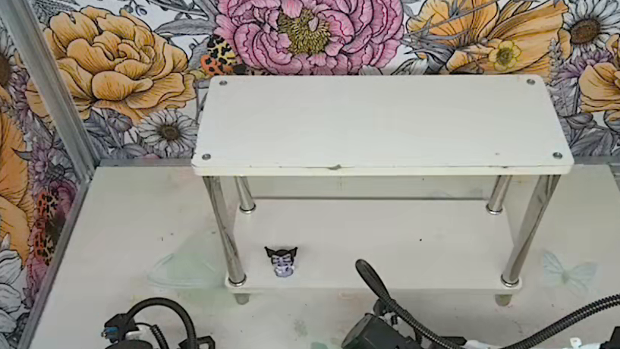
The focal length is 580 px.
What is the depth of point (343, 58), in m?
1.074
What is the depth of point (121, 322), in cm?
73.6
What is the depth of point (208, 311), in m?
1.005
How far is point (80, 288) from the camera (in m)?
1.024
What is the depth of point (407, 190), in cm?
118.1
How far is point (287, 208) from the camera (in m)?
1.070
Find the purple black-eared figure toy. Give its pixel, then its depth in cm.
(283, 261), 92.7 cm
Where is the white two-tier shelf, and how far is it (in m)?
(321, 184), 1.177 m
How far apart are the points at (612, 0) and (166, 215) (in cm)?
90.4
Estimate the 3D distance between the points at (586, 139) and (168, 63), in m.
0.880
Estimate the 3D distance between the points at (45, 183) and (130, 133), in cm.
20.1
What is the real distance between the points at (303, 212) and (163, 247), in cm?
27.4
